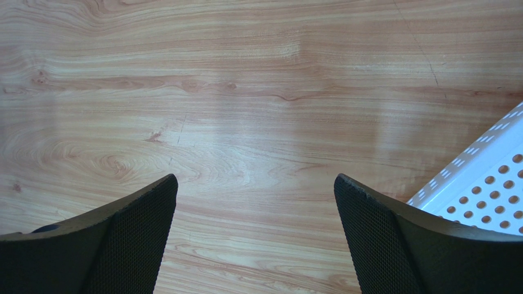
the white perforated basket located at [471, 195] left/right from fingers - 17 centimeters to the right.
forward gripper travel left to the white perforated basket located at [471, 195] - 2 centimeters.
